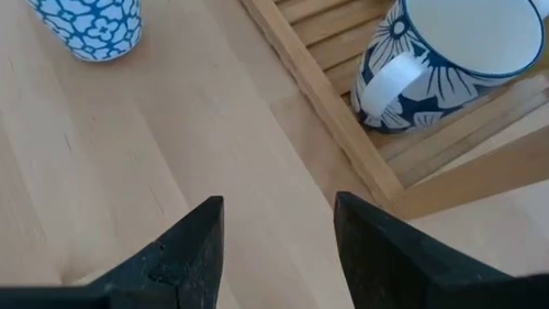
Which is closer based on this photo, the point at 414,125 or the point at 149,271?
the point at 149,271

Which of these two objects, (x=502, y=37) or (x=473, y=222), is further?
(x=473, y=222)

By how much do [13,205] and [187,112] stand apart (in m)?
0.140

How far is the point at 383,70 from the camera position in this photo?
20.7cm

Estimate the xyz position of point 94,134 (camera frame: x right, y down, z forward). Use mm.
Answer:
(-138, -15, 262)

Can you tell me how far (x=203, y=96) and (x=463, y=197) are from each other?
19.7 cm

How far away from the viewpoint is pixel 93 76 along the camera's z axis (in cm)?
27.9

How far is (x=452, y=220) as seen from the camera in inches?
11.28

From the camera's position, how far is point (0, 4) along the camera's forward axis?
0.290m

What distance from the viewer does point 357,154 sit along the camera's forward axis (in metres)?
0.282

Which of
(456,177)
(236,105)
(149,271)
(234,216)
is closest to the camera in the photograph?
(149,271)

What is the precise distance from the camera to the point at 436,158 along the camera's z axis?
29.8 cm

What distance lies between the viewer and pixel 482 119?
32.0 centimetres

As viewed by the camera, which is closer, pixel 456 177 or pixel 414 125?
pixel 456 177

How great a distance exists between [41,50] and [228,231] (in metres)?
0.217

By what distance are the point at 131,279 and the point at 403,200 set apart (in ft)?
0.767

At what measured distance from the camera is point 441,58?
0.666ft

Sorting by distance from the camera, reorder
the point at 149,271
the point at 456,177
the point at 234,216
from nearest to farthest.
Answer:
the point at 149,271, the point at 456,177, the point at 234,216

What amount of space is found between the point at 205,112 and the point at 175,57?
0.059m

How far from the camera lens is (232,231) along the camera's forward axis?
0.835 ft

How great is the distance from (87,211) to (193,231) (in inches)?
7.95

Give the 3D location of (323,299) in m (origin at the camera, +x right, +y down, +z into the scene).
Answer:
(0.033, 0.100, 0.249)

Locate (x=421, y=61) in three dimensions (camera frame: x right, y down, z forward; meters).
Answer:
(0.083, -0.053, 0.210)
